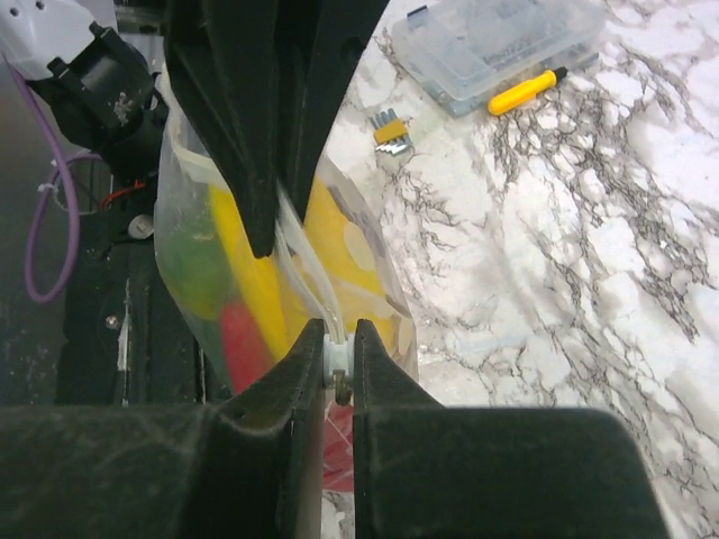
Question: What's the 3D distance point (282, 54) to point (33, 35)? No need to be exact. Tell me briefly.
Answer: Around 316 mm.

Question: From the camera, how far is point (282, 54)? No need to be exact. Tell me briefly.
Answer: 129 mm.

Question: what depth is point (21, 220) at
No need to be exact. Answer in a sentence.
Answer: The depth is 470 mm.

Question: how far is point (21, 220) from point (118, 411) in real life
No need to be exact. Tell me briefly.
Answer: About 561 mm.

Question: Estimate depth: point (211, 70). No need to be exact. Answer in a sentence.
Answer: Point (211, 70) sits about 150 mm away.

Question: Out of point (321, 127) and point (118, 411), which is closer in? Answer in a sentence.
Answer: The closer one is point (118, 411).

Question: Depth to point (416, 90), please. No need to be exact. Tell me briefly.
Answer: Depth: 507 mm.

